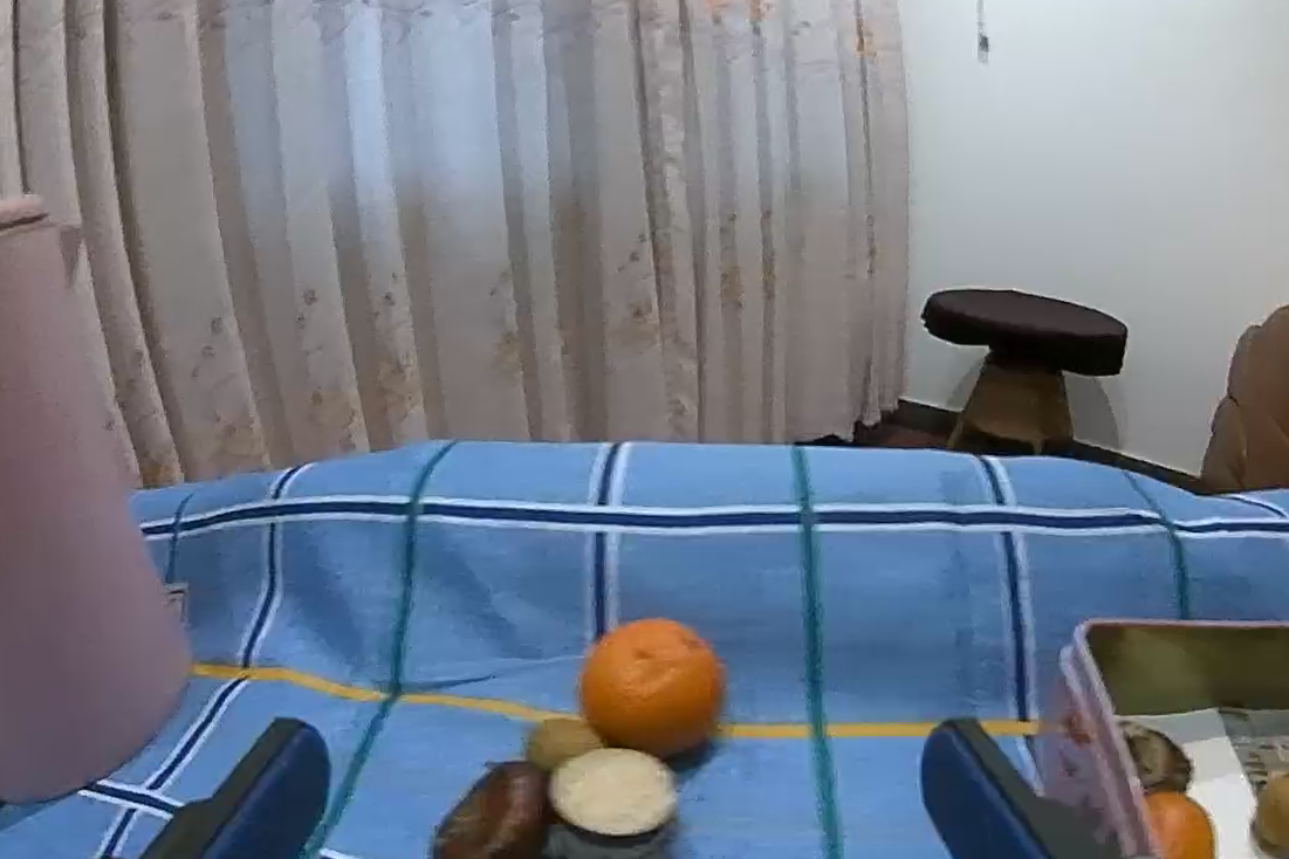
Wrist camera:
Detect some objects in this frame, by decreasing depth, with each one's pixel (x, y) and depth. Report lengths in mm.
brown stool: [1032, 341], 1582 mm
orange fruit: [656, 687], 215 mm
small brown round fruit: [553, 741], 209 mm

